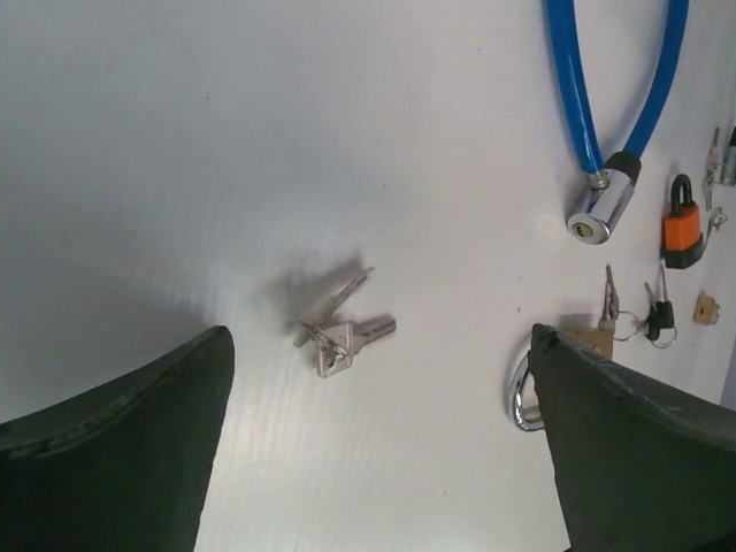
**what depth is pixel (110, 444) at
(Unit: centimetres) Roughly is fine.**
I'd estimate 8 cm.

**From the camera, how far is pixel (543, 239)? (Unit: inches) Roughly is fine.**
I'd say 11 in.

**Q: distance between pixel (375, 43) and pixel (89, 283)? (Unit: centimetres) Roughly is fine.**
About 12 cm, straight-line.

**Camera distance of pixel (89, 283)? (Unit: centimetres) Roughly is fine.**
Maybe 13 cm.

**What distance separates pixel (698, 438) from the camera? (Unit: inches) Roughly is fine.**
It's 3 in away.

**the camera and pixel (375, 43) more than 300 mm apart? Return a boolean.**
False

